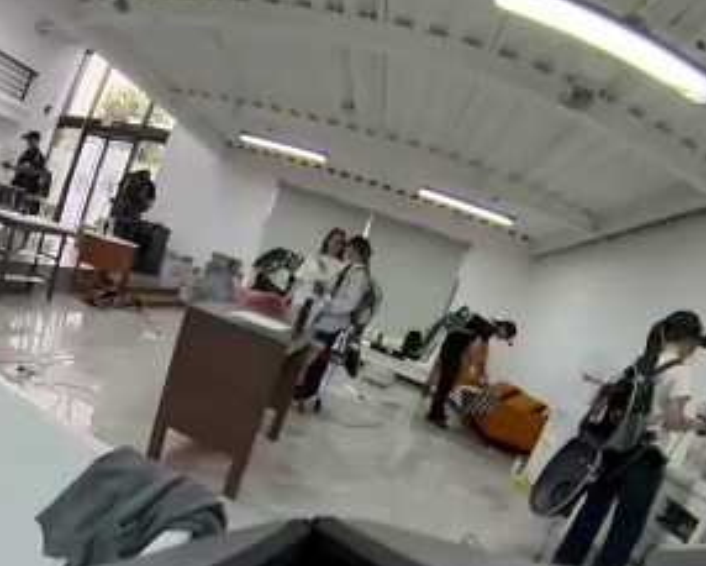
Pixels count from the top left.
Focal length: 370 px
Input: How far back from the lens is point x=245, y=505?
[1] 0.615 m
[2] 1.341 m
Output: [2]
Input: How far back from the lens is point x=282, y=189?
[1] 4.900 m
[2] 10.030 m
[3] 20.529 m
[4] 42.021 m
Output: [1]
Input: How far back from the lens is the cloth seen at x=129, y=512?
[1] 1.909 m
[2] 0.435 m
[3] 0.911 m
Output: [2]
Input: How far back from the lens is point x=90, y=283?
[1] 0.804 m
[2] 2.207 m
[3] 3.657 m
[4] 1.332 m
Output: [3]
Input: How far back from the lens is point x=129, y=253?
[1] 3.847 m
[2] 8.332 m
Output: [1]
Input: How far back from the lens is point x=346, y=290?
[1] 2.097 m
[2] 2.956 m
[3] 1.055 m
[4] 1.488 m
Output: [2]
